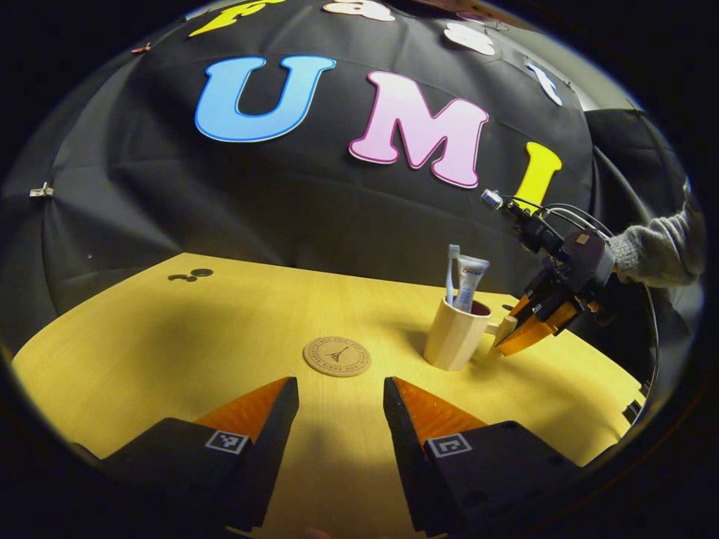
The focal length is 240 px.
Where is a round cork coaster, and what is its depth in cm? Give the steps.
Pixel: (337, 356)
Edges: (303, 352), (371, 362)
Span in pixels = sqrt((371 - 303)**2 + (362 - 352)**2) = 69 px
True span ~ 9.2 cm
Depth = focal length * true span / span in pixels = 240 * 9.2 / 69 = 32.0 cm
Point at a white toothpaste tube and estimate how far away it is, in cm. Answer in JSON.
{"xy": [469, 281], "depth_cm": 31.5}
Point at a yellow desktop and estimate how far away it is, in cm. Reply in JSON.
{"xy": [182, 337], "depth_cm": 26.3}
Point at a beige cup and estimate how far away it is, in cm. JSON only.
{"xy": [455, 335], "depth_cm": 29.1}
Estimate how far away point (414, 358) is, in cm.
32.5
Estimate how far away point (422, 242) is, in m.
0.605
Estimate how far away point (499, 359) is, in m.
0.333
